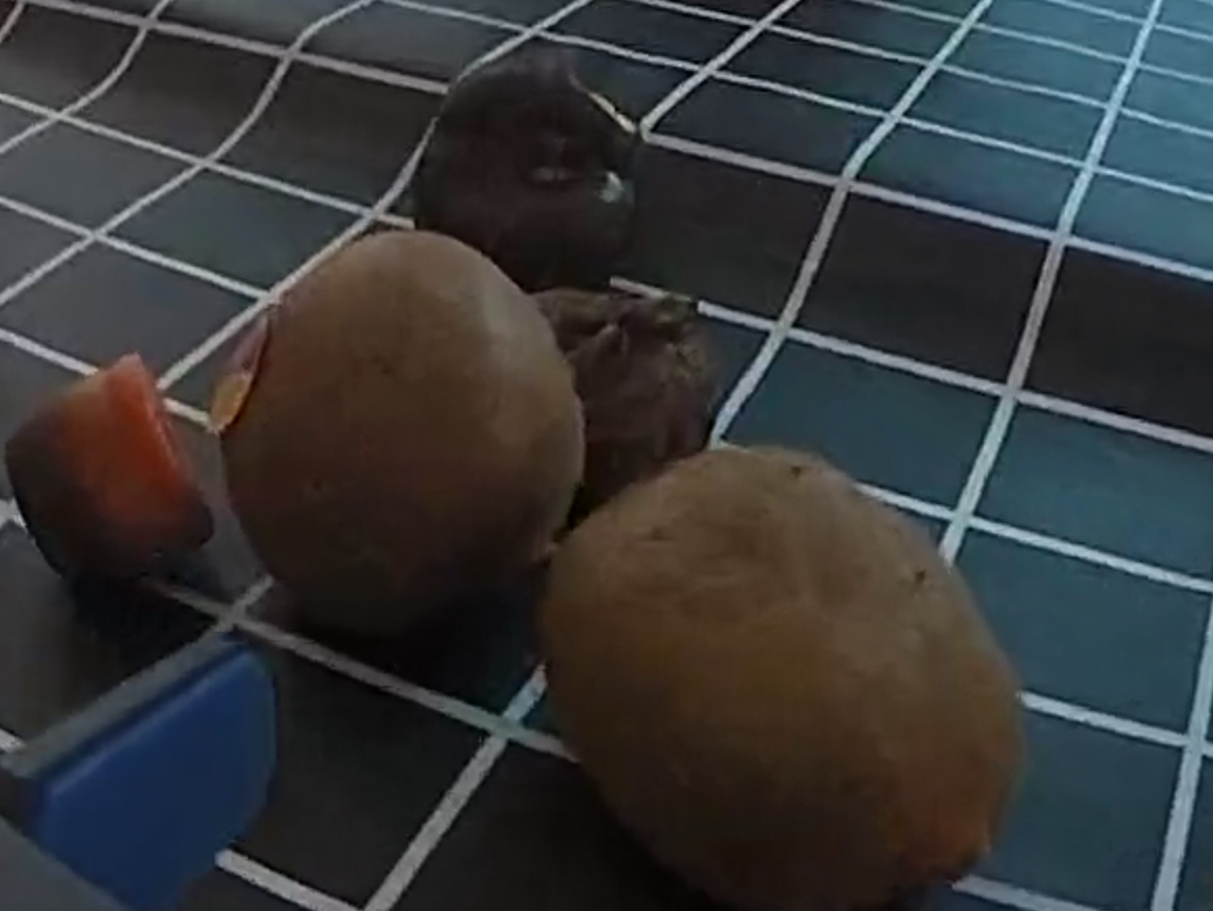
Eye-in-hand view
If a flashlight at the dark wrinkled fruit at [530, 159] were aimed straight at the kiwi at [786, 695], which way across the photo would its beam point, left or right? -> Right
Which side of the kiwi, left or right in the camera view, faces away from the dark wrinkled fruit at [530, 159]? -> Right
Treated as a south-up map, would the dark wrinkled fruit at [530, 159] lie to the north of the kiwi? -> No
